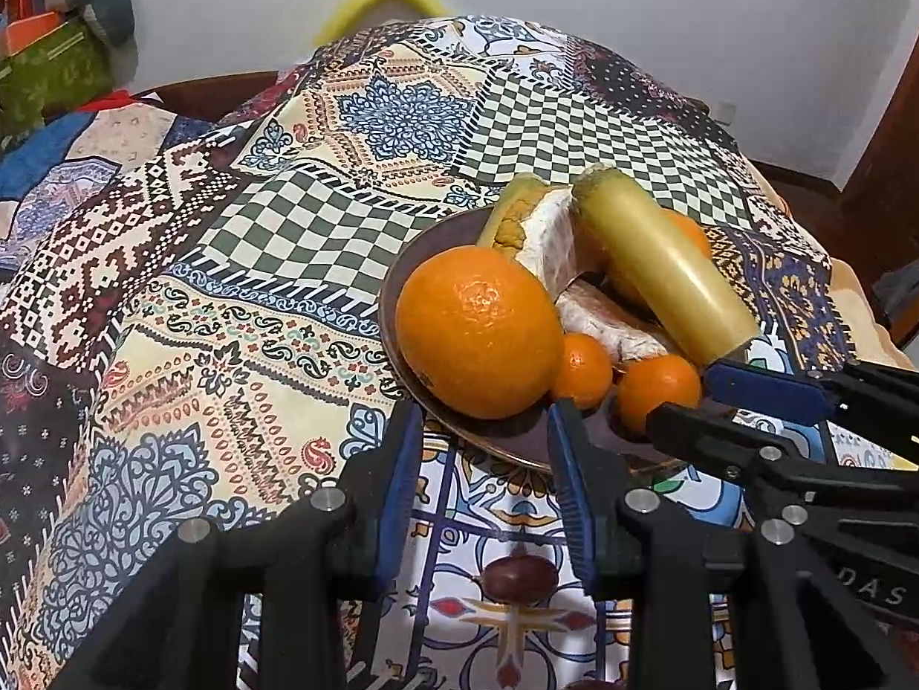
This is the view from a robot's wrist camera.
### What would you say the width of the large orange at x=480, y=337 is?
I'd estimate 0.054 m.

